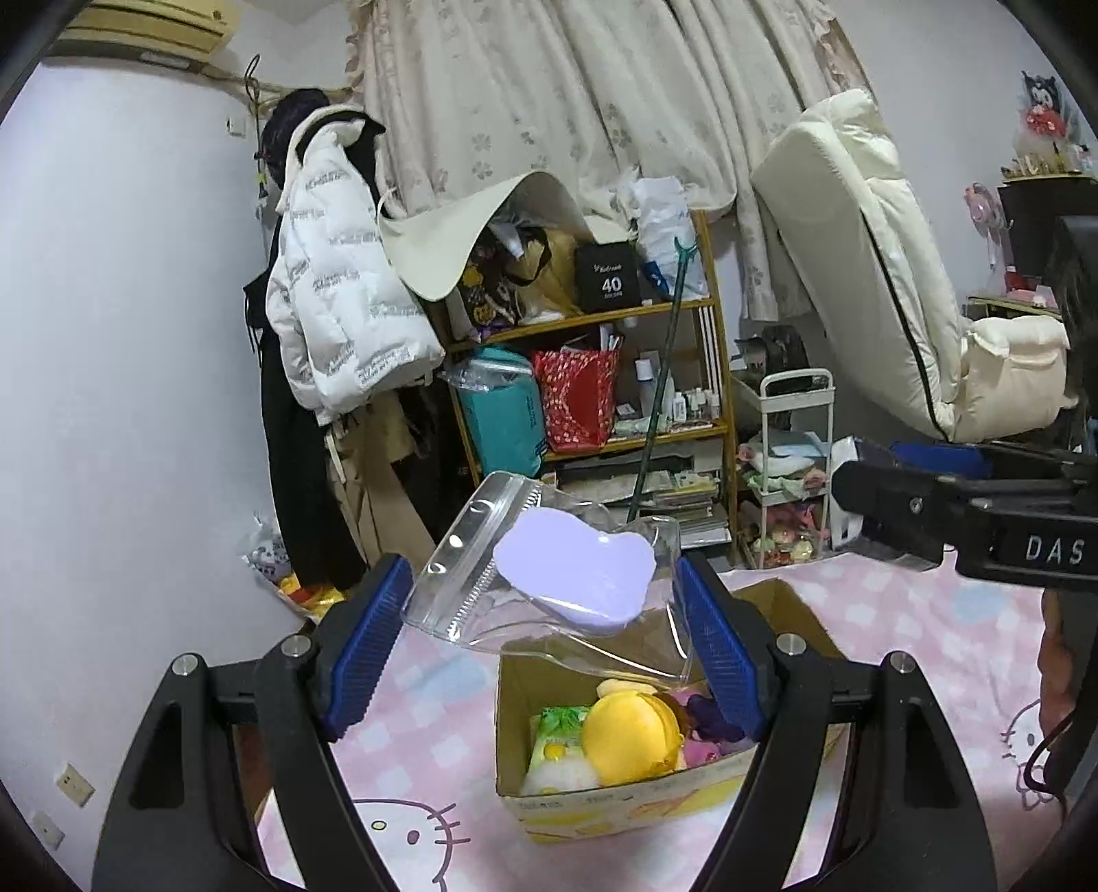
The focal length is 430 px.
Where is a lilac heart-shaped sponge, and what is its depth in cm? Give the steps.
Location: (573, 562)
Edges: (495, 545), (647, 593)
Apparent span = √((647 − 495)² + (593 − 545)²) = 159 px
Physical span ≈ 4.3 cm
Depth = focal length × physical span / apparent span = 430 × 4.3 / 159 = 11.6 cm
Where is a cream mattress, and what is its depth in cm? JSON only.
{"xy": [865, 261], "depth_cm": 58.2}
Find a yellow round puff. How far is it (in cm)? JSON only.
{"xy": [628, 738], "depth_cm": 23.9}
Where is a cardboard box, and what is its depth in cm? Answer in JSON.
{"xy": [617, 796], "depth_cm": 18.4}
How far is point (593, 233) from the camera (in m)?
1.027
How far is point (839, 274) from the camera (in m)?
0.719
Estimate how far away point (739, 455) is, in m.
1.021
